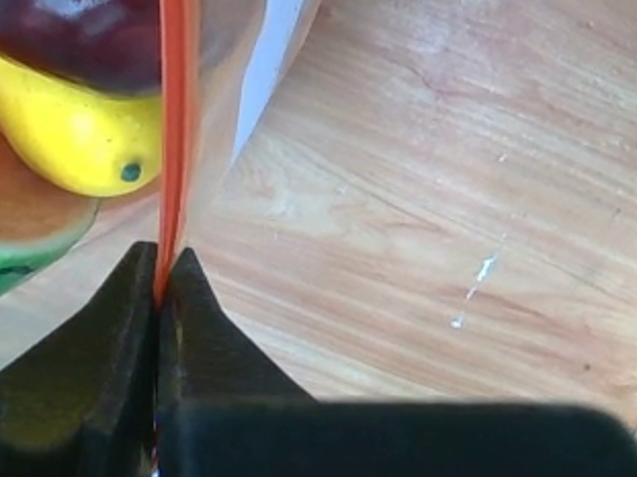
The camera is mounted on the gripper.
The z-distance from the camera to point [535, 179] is 0.373 m.
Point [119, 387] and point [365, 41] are 0.289 m apart.
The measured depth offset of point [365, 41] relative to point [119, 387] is 0.267 m.
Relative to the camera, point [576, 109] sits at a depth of 0.358 m.
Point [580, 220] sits 0.381 m from the camera.
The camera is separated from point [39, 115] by 0.239 m.
